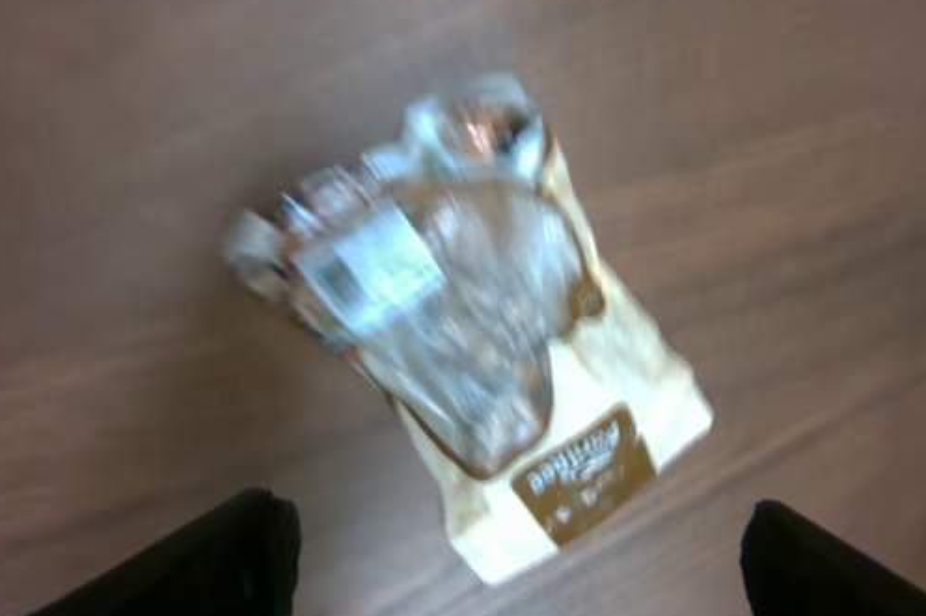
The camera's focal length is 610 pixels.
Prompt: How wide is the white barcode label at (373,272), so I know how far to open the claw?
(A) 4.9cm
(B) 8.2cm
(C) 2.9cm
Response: A

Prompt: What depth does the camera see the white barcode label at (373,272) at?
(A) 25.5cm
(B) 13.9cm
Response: A

